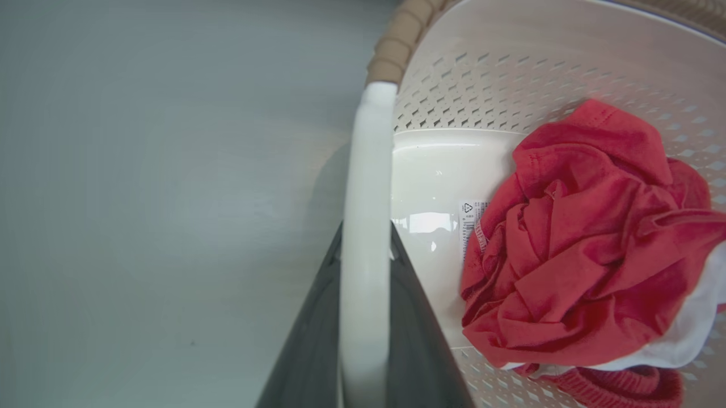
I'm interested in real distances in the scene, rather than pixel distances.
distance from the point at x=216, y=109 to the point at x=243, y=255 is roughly 11 centimetres
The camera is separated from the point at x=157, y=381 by 19 centimetres.
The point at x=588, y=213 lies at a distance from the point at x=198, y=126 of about 27 centimetres.
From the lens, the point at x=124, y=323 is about 18 centimetres away.
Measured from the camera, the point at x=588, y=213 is 17 centimetres away.
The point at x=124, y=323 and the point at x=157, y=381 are 5 centimetres apart.
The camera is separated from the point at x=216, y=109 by 20 centimetres.
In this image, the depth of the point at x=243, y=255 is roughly 20 centimetres.
